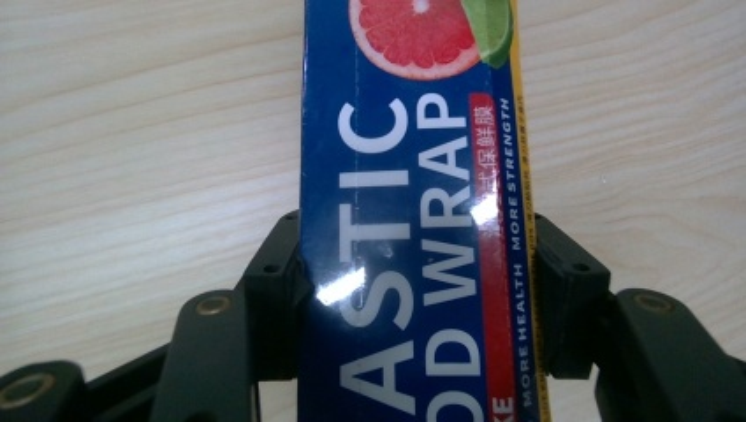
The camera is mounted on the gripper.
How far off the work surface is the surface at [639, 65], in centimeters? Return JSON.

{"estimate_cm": 0.0}

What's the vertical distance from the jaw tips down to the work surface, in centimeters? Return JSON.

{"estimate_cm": 3.8}

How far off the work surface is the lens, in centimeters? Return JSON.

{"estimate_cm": 15.0}

